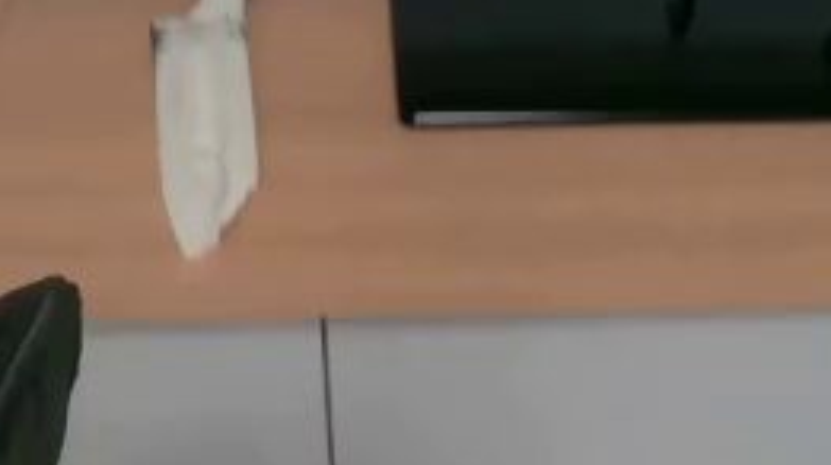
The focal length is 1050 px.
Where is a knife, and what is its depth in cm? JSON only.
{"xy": [214, 81], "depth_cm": 46.0}
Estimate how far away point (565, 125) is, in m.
0.47
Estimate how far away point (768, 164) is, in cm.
45.8
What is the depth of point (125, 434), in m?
0.48
